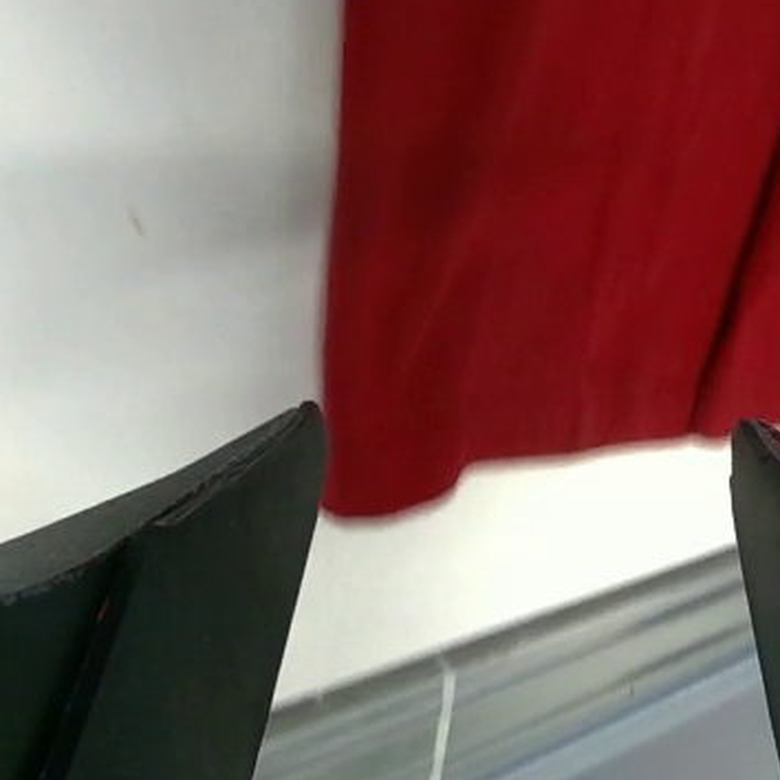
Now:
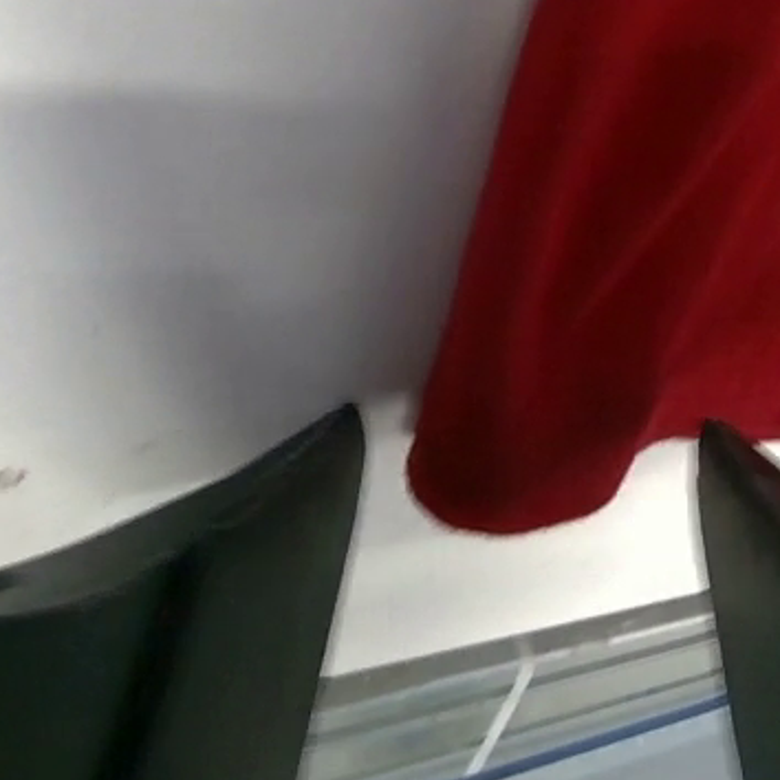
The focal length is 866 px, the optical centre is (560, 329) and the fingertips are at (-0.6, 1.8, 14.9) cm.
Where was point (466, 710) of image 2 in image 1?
[410, 731]
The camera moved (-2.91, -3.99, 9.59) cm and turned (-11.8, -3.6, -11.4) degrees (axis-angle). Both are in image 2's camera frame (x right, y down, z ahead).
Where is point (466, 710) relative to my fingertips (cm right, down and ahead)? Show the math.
Same point in image 1: (410, 731)
Lens distortion: small
Without the rotation = (410, 731) rotated by (11.8, 3.6, 11.4) degrees = (420, 500)
Disparity in y = 500 - 710 = -210 px
Pixels from centre = 500 - 329 = 171 px
Depth = (focal length * move down - pixels from centre * move ahead) / disparity = (866 * (-3.99) - 171 * 9.59) / (-210) = (-3455.34 - 1639.89) / (-210) = -5095.23 / (-210) = 24.3 cm
Right of the camera = (x - centre x) * depth / focal length = (466 - 560) * 24.3 / 866 = -2.6 cm
Down from the camera = (y - centre y) * depth / focal length = (710 - 329) * 24.3 / 866 = 10.7 cm
From the fingertips = (right, down, depth) - fingertips = (-2.6, 10.7, 24.3) - (-0.6, 1.8, 14.9) = (-2.0, 8.9, 9.4) cm
Would the fingertips close on that exact spot? no
